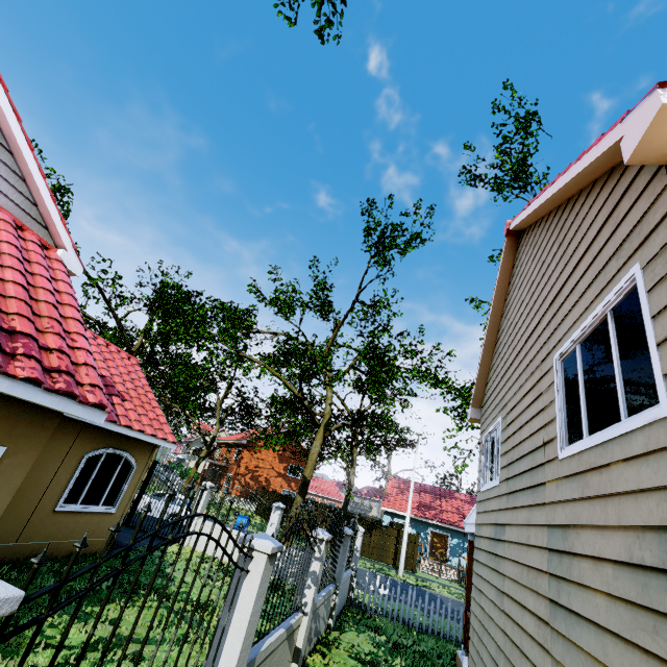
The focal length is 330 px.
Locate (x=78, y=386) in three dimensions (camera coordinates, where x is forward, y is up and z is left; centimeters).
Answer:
(523, -83, 400)

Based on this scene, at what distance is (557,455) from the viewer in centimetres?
411

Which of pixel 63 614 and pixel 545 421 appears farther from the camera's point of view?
pixel 63 614

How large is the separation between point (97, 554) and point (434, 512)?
28.1 metres

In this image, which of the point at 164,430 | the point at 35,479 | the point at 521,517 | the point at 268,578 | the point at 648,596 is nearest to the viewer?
the point at 648,596

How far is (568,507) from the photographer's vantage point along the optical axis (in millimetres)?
3670

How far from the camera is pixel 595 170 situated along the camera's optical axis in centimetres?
378

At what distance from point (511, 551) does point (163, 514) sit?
553 centimetres

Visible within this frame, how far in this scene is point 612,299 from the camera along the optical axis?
334 cm

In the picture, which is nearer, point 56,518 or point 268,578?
point 268,578

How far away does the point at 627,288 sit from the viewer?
3.13 metres

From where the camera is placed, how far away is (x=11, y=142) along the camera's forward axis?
653 centimetres

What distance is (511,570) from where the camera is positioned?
5262 millimetres

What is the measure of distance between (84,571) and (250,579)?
254 centimetres

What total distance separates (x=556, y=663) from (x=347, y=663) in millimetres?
5653

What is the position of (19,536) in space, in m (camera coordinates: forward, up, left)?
(7.58, -4.61, 7.14)

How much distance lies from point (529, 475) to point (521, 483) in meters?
0.41

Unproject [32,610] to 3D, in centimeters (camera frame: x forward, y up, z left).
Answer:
(580, -482, 523)

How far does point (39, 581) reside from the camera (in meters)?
6.78

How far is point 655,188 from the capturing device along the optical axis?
2871mm

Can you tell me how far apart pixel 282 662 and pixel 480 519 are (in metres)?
5.04

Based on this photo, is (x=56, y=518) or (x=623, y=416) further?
(x=56, y=518)

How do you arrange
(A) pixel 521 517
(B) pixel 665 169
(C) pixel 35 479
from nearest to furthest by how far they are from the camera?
(B) pixel 665 169 < (A) pixel 521 517 < (C) pixel 35 479
